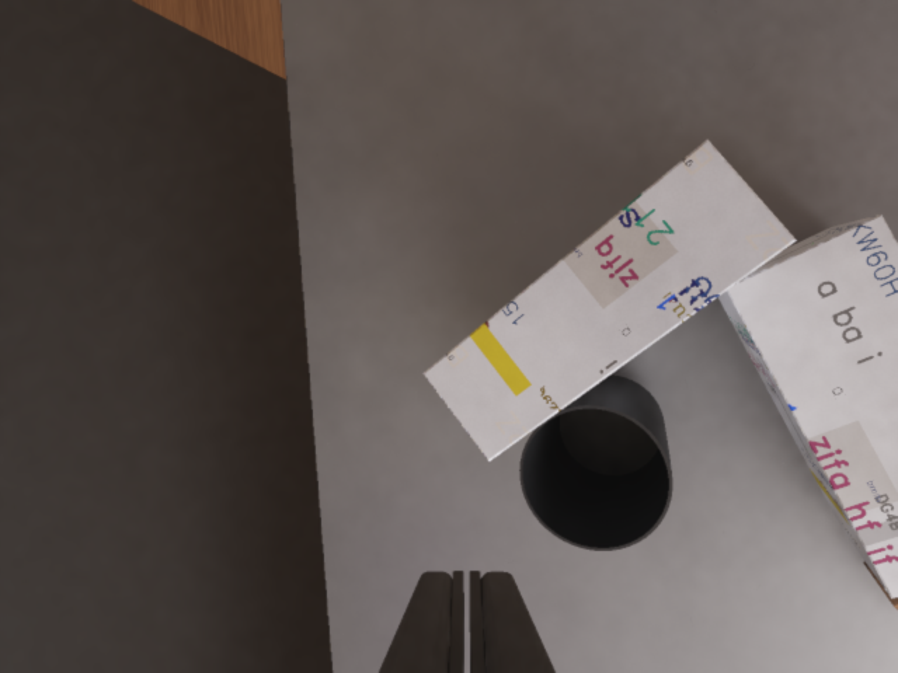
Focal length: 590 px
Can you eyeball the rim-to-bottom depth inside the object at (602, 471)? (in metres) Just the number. 0.116
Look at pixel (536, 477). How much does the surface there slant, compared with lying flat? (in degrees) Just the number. 89
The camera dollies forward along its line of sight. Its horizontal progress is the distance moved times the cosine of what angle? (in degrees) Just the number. 70
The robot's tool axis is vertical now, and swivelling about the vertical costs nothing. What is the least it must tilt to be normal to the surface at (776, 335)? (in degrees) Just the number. 0
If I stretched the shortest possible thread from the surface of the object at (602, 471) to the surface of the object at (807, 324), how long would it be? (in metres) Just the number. 0.065
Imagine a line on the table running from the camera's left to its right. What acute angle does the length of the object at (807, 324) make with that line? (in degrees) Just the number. 62
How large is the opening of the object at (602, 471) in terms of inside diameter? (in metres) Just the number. 0.078
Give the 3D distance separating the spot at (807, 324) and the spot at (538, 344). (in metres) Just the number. 0.164
